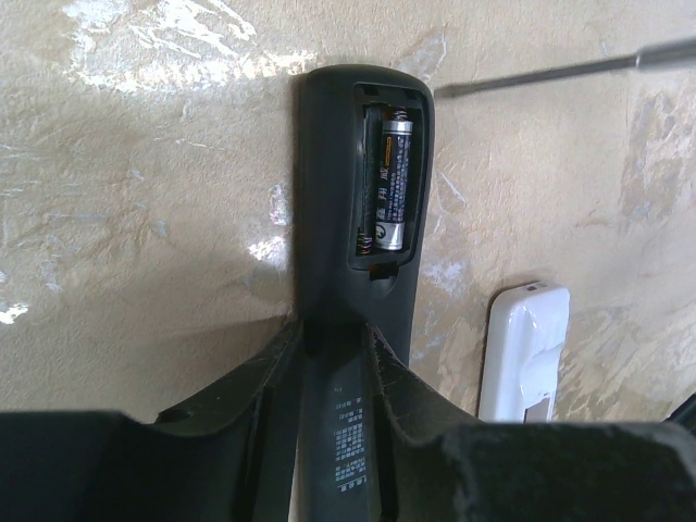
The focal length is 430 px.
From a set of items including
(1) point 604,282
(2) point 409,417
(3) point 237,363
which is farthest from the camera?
(1) point 604,282

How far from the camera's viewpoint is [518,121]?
0.615 ft

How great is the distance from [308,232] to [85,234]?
6.2cm

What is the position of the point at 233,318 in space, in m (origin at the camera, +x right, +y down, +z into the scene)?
(-0.040, 0.018, 0.140)

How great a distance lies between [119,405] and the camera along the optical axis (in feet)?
0.419

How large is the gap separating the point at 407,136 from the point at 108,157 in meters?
0.087

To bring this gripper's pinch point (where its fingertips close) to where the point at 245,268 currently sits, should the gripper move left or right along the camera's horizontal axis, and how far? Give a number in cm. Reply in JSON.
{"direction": "left", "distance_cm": 2.8}

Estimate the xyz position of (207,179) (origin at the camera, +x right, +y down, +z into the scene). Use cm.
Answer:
(-4.4, -2.5, 12.5)

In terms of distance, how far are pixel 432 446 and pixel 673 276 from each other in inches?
14.31

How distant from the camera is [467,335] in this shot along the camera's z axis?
206mm

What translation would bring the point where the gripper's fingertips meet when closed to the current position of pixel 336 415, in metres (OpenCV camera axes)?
(0.001, 0.031, 0.007)

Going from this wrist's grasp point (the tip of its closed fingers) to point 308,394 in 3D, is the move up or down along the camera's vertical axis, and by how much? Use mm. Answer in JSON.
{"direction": "down", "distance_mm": 22}

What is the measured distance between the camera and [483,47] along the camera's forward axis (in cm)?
16.7

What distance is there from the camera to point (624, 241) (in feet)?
0.871

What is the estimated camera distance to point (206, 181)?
0.409 feet

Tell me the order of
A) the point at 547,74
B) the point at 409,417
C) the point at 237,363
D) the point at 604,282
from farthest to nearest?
the point at 604,282 > the point at 547,74 > the point at 237,363 > the point at 409,417

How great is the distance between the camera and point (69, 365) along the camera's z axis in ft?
0.387

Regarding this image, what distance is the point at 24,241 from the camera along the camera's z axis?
0.105 meters

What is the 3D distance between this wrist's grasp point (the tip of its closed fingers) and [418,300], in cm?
5.1

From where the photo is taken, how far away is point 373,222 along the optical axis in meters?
0.141

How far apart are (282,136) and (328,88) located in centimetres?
2.1

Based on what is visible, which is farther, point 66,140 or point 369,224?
point 369,224

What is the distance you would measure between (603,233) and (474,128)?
128 millimetres

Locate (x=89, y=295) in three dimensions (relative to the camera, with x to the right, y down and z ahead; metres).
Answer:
(-0.073, 0.008, 0.116)

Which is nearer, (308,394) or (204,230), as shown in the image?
(204,230)

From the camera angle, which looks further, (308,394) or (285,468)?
(308,394)

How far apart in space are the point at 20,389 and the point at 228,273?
63 mm
